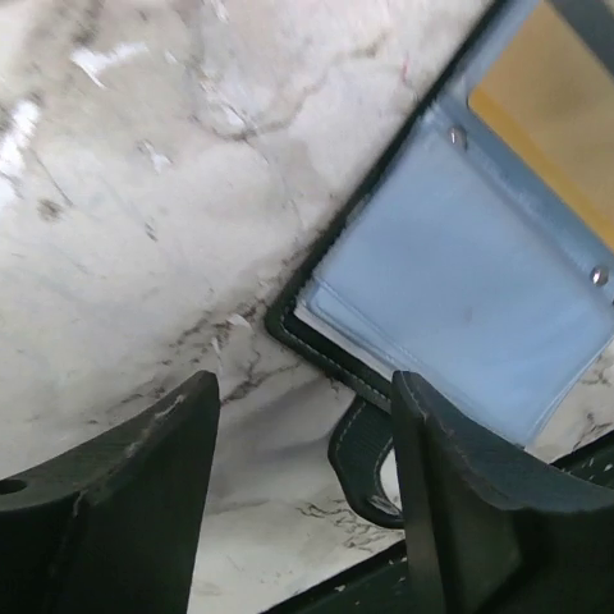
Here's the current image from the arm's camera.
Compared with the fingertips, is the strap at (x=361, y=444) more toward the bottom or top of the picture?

bottom

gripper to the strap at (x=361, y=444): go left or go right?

right

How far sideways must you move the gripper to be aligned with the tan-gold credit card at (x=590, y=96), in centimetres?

right: 8.3

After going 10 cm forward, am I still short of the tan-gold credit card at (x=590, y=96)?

no

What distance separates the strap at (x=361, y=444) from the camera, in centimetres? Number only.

18.3

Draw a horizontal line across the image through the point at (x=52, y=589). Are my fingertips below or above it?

above

